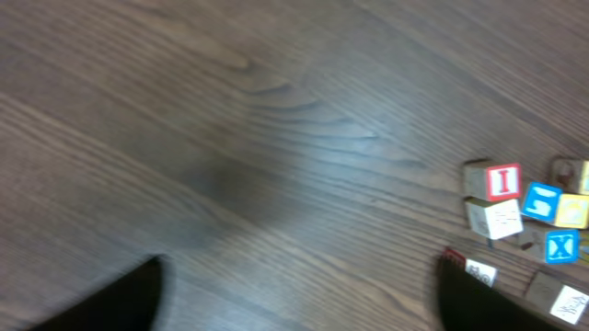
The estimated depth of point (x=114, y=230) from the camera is 26.2 cm.
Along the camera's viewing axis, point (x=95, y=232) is 26.0 cm out.
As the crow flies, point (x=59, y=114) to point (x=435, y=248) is 35.8 cm.
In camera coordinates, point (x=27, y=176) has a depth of 25.1 cm.
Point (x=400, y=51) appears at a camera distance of 26.6 cm.
